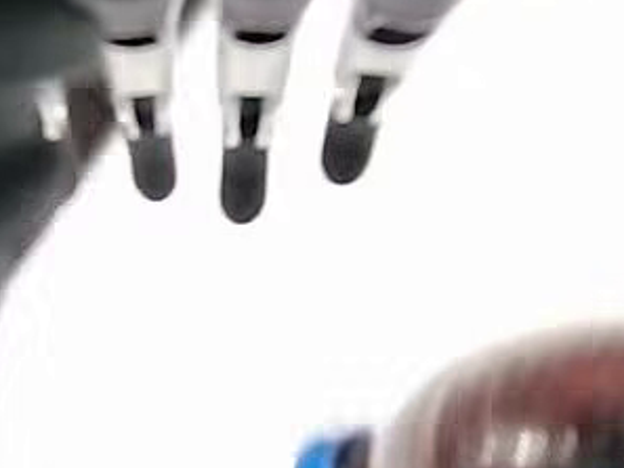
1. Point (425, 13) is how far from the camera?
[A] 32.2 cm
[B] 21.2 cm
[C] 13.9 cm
C
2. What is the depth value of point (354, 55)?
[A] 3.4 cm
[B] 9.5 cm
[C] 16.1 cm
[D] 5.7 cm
C
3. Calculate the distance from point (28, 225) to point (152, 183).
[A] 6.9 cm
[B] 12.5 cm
B
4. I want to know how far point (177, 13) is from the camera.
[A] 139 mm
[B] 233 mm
A
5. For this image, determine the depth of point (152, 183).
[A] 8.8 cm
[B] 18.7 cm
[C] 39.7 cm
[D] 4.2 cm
B
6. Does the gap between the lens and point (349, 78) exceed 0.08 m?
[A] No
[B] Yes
B
